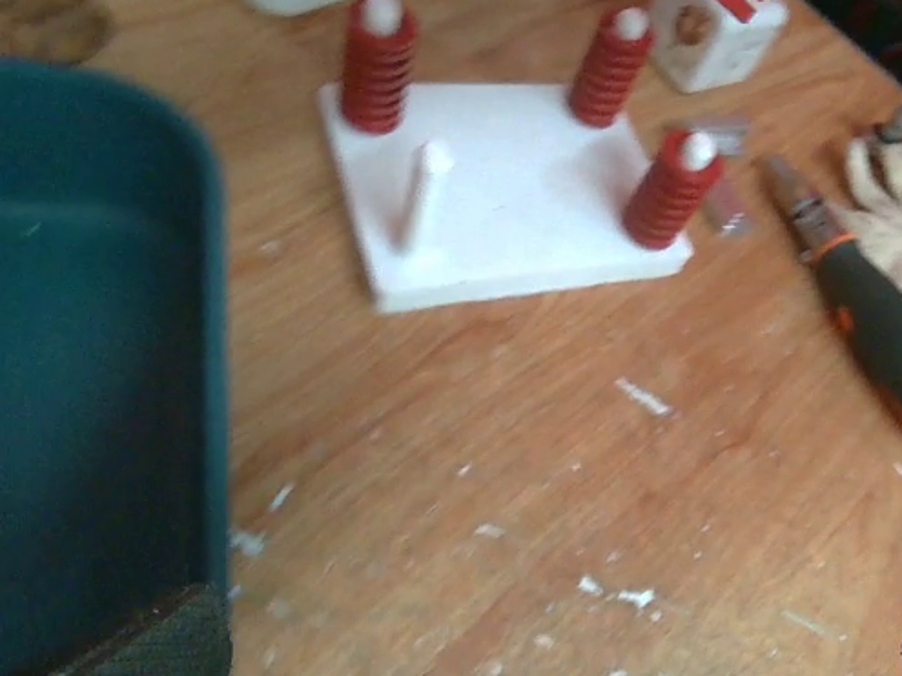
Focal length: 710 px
[INFO] the teal bin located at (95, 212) target offset from the gripper tips: 19 cm to the left, 1 cm up and 20 cm forward
[INFO] fingertips → the large red spring located at (616, 53): 31 cm
